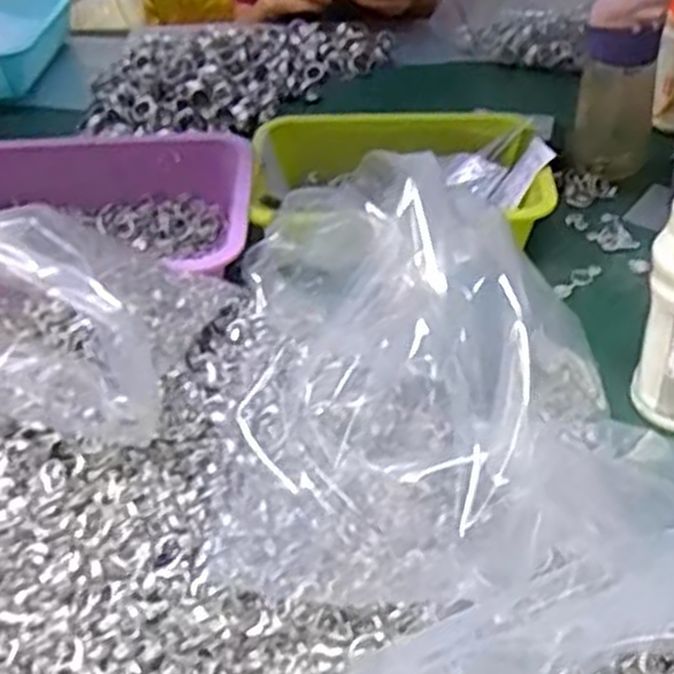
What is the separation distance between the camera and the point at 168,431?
0.524m

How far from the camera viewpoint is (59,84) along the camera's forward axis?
3.578 ft

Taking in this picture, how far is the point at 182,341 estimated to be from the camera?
57.2 cm

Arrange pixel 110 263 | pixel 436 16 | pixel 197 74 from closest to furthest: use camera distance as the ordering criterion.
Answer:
pixel 110 263 < pixel 197 74 < pixel 436 16

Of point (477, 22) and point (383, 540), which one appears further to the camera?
point (477, 22)

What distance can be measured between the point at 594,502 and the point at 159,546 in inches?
9.29

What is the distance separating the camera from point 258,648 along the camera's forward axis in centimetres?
45.1

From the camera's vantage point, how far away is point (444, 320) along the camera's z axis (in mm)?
378

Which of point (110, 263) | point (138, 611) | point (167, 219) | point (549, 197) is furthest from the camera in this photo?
point (167, 219)

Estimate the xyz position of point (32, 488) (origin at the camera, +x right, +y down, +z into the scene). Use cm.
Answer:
(-17.0, 8.4, 50.9)

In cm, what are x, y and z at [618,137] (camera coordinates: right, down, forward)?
(27.9, -19.8, 83.5)

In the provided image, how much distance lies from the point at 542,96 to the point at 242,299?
0.624m

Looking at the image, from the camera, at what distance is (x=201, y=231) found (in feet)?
2.583

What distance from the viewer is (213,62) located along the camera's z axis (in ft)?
3.239

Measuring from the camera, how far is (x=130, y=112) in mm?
948

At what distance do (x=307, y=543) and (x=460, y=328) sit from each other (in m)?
0.175

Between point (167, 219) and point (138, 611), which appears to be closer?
point (138, 611)

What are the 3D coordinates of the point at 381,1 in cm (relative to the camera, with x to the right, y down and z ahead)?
(5.6, -43.1, 108.8)

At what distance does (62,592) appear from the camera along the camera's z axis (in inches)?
17.94

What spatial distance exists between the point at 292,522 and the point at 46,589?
129mm

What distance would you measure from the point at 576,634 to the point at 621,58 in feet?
1.738

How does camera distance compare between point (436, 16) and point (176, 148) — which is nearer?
point (176, 148)

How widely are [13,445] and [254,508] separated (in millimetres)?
144
